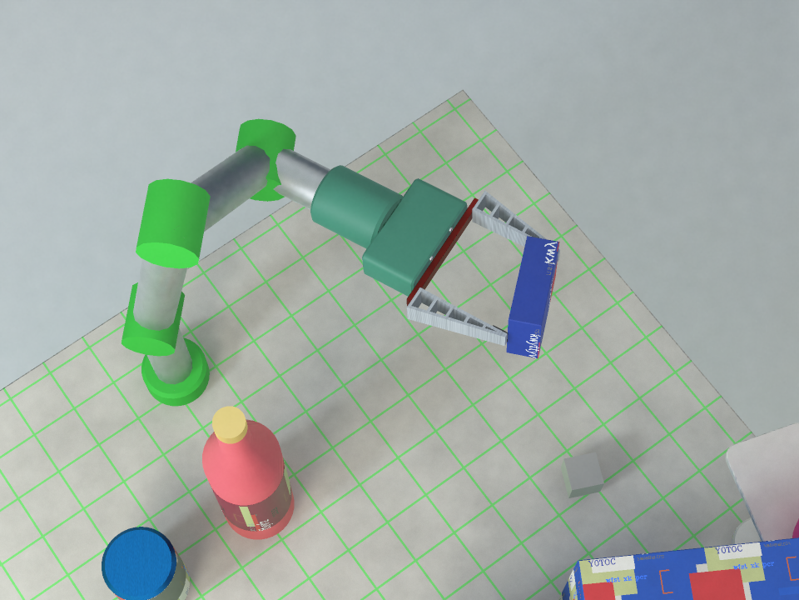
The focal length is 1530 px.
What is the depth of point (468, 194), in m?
1.777
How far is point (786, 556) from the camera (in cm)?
130.2
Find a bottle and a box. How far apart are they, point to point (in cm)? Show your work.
Bottle: at (248, 475), depth ≈ 143.7 cm
Box: at (532, 297), depth ≈ 132.3 cm
Difference across the image ≈ 30.5 cm
Depth difference = 143.7 - 132.3 = 11.4 cm
Total distance = sqrt(difference across the image^2 + depth difference^2) = sqrt(30.5^2 + 11.4^2) = 32.6 cm
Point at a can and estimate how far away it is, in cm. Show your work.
Pixel: (144, 567)
Opposite edges: (101, 563), (184, 563)
Size in the image = 184 - 101 = 83 px
True size ≈ 8.2 cm
Distance from the camera = focal length * true size / size in the image = 1530 * 8.2 / 83 = 151.2 cm
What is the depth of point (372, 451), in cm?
166.4
